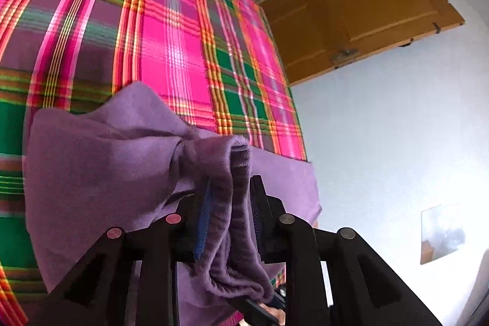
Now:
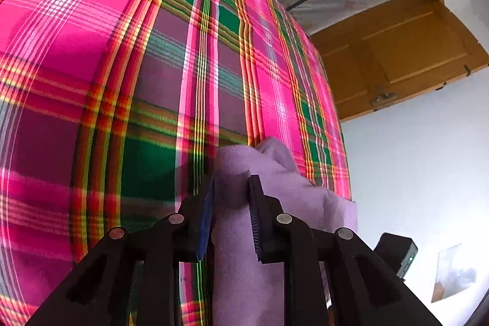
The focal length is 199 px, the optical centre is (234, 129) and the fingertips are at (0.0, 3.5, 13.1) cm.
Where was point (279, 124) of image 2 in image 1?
[170, 71]
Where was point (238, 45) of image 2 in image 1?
out of view
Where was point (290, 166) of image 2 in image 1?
[158, 115]
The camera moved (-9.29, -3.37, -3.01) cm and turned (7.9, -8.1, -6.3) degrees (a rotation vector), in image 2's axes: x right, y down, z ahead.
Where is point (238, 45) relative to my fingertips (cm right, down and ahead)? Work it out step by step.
Same point in image 1: out of view, so can't triangulate
Depth ≈ 23.3 cm
Right of the camera ≈ 0.4 cm
Down from the camera ≈ -10.4 cm
From the fingertips = (right, down, depth) - fingertips = (0.4, -10.4, 23.3) - (0.0, 3.5, 13.1) = (0.4, -13.9, 10.2) cm
Between the fingers? no
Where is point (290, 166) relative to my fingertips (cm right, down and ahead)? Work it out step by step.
Same point in image 1: (158, 115)
Lens distortion: small
With the camera's turn undone = (158, 115) rotated by (-7.9, 8.1, 6.3) degrees = (189, 136)
Parallax in x = 189 - 290 = -101 px
Pixels from centre = 189 - 234 = -45 px
Depth = (focal length × move right - pixels from centre × move ahead) / parallax = (199 × (-9.29) - (-45) × (-3.01)) / (-101) = (-1848.71 - 135.45) / (-101) = -1984.16 / (-101) = 19.6 cm
Right of the camera ≈ 5.7 cm
Down from the camera ≈ 3.8 cm
From the fingertips = (right, down, depth) - fingertips = (5.7, 3.8, 19.6) - (0.0, 3.5, 13.1) = (5.7, 0.3, 6.5) cm
Between the fingers? no
